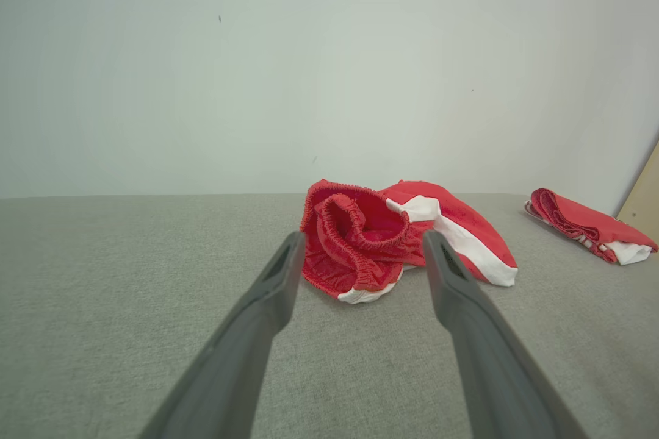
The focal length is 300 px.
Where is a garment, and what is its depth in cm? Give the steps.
Position in the image: (608, 236)
Edges: (530, 199), (647, 257)
Apparent size = sqrt((647 - 530)^2 + (257 - 199)^2) = 131 px
Real size ≈ 19.4 cm
Depth = focal length * real size / apparent size = 300 * 19.4 / 131 = 44.4 cm
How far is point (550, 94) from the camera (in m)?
0.812
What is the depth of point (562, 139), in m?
0.896
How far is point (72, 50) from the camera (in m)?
0.459
